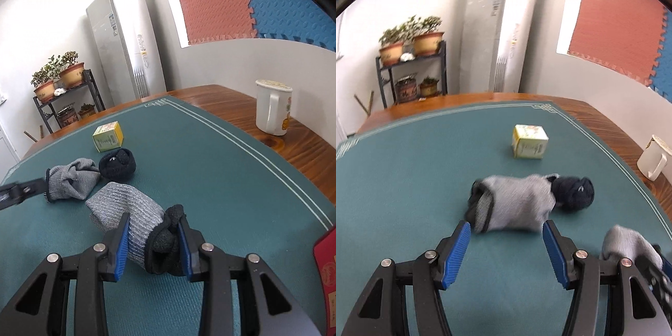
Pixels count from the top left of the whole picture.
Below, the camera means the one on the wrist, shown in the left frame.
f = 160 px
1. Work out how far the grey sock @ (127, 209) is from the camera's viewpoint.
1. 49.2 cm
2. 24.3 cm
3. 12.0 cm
3
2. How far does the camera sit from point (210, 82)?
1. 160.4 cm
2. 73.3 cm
2
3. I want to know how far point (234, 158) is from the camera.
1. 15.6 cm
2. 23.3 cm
2
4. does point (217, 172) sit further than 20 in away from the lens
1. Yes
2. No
2
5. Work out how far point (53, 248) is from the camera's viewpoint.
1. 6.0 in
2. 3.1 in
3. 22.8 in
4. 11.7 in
1
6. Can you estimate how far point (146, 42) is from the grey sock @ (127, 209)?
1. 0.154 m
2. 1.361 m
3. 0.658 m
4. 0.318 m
2
